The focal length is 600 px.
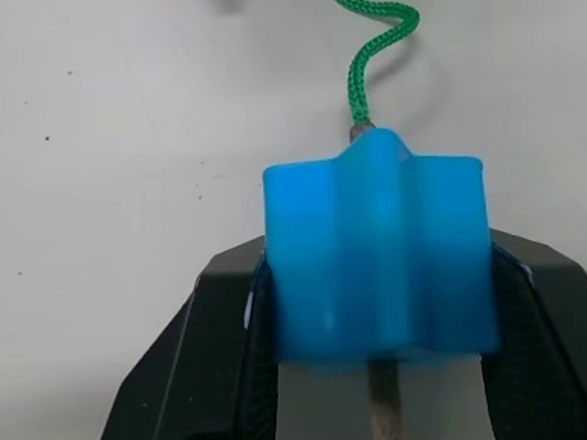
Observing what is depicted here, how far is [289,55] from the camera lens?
0.118 m

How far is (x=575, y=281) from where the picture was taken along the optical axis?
7.1 centimetres

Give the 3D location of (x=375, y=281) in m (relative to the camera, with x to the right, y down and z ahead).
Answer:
(0.010, 0.008, 0.075)

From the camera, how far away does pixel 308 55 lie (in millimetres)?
118

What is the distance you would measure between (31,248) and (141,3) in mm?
54

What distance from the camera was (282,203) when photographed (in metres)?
0.085

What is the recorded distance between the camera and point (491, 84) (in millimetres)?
114

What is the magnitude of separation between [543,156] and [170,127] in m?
0.070

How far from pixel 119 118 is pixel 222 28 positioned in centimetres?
2.8

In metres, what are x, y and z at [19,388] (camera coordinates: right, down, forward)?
(-0.046, 0.028, 0.102)

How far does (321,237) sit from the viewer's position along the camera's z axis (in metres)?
0.082

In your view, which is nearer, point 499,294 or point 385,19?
point 499,294

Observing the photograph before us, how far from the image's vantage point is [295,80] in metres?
0.116

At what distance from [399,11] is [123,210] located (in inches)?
2.56

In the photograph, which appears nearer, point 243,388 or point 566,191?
point 243,388

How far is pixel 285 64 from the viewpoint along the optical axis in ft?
0.386

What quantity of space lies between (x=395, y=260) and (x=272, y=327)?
0.061 feet

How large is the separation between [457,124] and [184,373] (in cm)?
7.2

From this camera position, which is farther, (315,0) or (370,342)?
(315,0)

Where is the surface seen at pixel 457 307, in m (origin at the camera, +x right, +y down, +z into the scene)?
(0.022, 0.011, 0.078)

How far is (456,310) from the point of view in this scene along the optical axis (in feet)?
0.255
